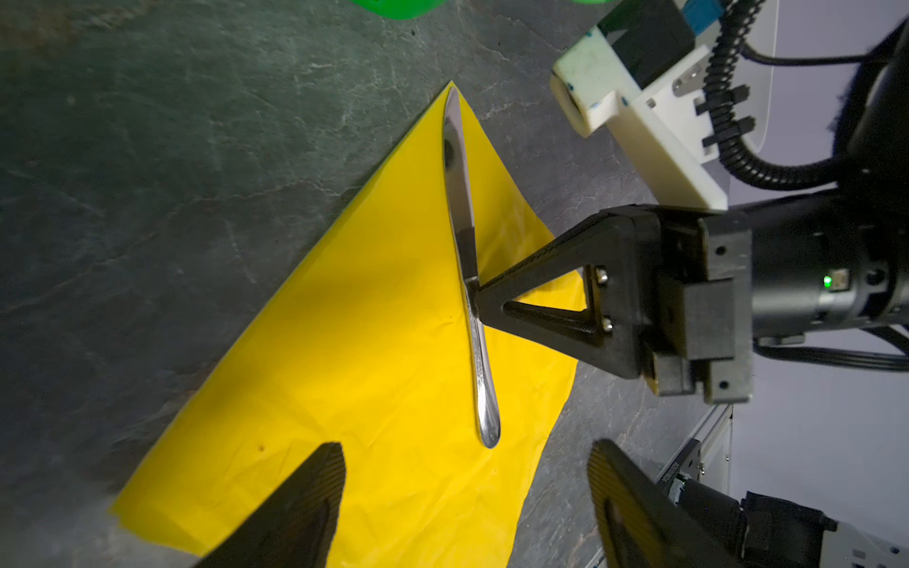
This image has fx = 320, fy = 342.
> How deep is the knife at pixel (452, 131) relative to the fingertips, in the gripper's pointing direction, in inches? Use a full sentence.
Counting only the direction the gripper points, the knife at pixel (452, 131) is ahead of the jaw tips by 4.7 in.
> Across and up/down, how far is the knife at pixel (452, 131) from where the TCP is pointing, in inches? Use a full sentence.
To face the knife at pixel (452, 131) head-on, the hand should translate 0.1 in to the left and 3.1 in up.
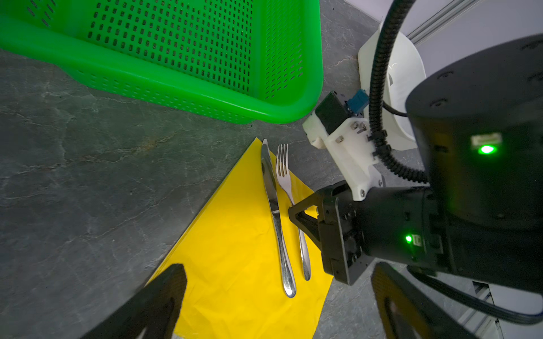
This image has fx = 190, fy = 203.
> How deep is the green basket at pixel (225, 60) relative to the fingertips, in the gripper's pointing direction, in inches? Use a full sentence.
Counting only the direction the gripper points, the green basket at pixel (225, 60) is ahead of the jaw tips by 8.8 in.
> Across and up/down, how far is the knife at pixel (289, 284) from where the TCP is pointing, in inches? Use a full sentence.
To face the knife at pixel (289, 284) head-on, the hand should translate 0.8 in to the right and 5.4 in down.
